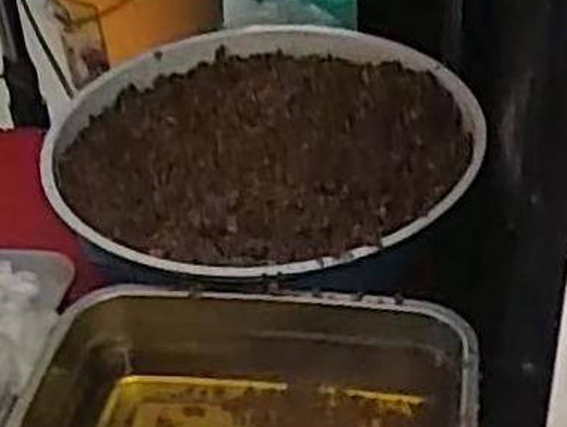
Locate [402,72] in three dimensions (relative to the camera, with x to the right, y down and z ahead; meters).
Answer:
(0.075, -0.089, 0.671)

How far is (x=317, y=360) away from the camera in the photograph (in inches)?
21.67

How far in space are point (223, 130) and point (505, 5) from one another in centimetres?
35.6

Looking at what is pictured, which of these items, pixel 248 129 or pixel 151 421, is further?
pixel 248 129

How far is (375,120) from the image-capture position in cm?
66.4

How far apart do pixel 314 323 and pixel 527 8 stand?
19.43 inches

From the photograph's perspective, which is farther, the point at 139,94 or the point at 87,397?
the point at 139,94

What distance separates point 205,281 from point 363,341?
0.286ft

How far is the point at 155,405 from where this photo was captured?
540 mm

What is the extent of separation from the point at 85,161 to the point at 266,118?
0.118 m

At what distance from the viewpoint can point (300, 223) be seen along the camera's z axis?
64.7 cm

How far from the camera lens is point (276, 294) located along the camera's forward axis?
0.537 meters

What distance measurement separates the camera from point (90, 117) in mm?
685

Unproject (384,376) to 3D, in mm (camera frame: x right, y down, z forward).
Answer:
(53, 86, 548)

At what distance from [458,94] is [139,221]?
0.712ft

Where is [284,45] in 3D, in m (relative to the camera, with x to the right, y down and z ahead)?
(0.001, -0.114, 0.724)

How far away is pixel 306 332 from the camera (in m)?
0.542

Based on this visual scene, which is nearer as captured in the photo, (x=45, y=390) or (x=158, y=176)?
(x=45, y=390)

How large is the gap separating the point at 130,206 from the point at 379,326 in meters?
0.201

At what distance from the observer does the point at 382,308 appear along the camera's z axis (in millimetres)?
529

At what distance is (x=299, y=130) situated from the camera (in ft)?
2.220
